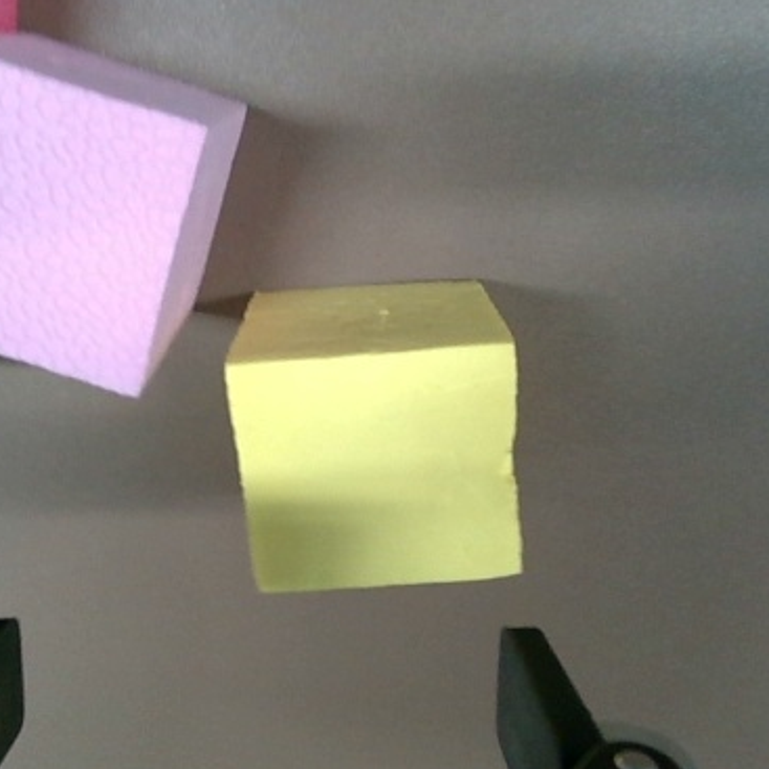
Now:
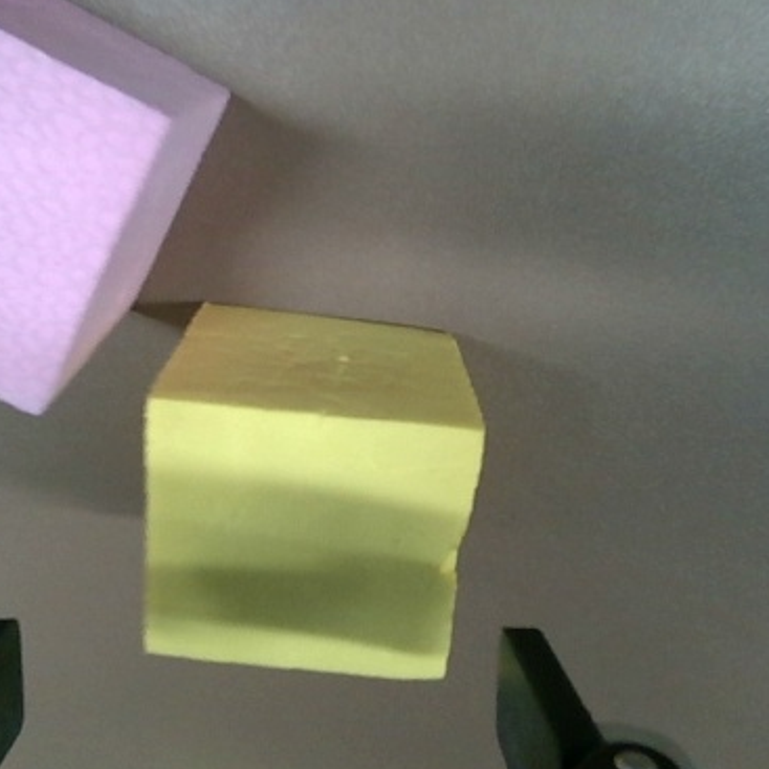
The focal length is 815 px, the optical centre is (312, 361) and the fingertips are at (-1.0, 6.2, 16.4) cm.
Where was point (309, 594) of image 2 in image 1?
[386, 515]
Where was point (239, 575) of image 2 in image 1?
[324, 508]
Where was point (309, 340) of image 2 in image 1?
[352, 304]
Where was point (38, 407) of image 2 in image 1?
[136, 390]
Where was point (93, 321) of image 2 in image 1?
[169, 311]
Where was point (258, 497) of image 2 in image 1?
[330, 435]
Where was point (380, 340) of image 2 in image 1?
[414, 294]
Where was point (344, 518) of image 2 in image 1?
[407, 442]
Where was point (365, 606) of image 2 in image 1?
[437, 519]
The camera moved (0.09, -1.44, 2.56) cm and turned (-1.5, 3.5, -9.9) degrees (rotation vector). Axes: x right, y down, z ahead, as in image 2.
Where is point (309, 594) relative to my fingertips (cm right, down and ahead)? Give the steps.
In image 1: (386, 515)
Lens distortion: small
Corrected for the turn = (386, 515) rotated by (1.5, -3.5, 9.9) degrees = (311, 499)
Parallax in y = 499 - 594 = -95 px
Pixels from centre = 499 - 361 = 138 px
Depth = (focal length * move down - pixels from centre * move ahead) / parallax = (815 * (-1.44) - 138 * 2.56) / (-95) = (-1173.6 - 353.28) / (-95) = -1526.88 / (-95) = 16.1 cm
Right of the camera = (x - centre x) * depth / focal length = (309 - 312) * 16.1 / 815 = -0.1 cm
Down from the camera = (y - centre y) * depth / focal length = (594 - 361) * 16.1 / 815 = 4.6 cm
Offset = (right, down, depth) - fingertips = (-0.1, 4.6, 16.1) - (-1.0, 6.2, 16.4) = (0.9, -1.6, -0.3) cm
Between the fingers? maybe
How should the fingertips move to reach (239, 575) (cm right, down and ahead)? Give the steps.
In image 1: (324, 508)
Lens distortion: small
Corrected for the turn = (324, 508) rotated by (1.5, -3.5, 9.9) degrees = (251, 482)
Parallax in y = 482 - 575 = -93 px
Pixels from centre = 482 - 361 = 121 px
Depth = (focal length * move down - pixels from centre * move ahead) / parallax = (815 * (-1.44) - 121 * 2.56) / (-93) = (-1173.6 - 309.76) / (-93) = -1483.36 / (-93) = 16.0 cm
Right of the camera = (x - centre x) * depth / focal length = (239 - 312) * 16.0 / 815 = -1.4 cm
Down from the camera = (y - centre y) * depth / focal length = (575 - 361) * 16.0 / 815 = 4.2 cm
Offset = (right, down, depth) - fingertips = (-1.4, 4.2, 16.0) - (-1.0, 6.2, 16.4) = (-0.4, -2.0, -0.4) cm
Between the fingers? no
